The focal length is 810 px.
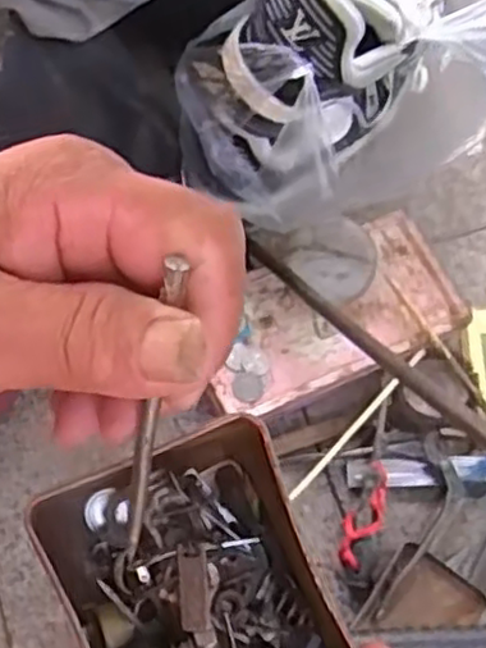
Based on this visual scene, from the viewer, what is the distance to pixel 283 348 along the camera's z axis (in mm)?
698

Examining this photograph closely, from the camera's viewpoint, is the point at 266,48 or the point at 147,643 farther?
the point at 266,48

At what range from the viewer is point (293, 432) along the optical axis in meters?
0.70

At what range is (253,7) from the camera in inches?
24.91

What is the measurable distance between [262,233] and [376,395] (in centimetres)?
18.0

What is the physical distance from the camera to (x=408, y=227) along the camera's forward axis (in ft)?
2.43

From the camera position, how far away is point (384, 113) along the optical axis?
787mm

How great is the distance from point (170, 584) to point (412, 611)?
1.494 feet

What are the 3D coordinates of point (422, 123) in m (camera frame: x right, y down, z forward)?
(0.159, -0.179, 0.807)

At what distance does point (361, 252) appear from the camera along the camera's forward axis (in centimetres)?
69.3

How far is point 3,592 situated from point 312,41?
1.565 ft

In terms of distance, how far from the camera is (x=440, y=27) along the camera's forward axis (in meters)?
0.62

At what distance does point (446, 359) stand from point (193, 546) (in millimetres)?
493

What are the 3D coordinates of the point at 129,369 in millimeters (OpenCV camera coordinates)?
(-24, 10, 170)

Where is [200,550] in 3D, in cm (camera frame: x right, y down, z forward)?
(-1.4, 7.2, 25.1)

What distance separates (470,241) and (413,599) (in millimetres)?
333

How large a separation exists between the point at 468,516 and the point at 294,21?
40.6cm

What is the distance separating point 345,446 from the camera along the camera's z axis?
699mm

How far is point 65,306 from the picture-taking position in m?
0.17
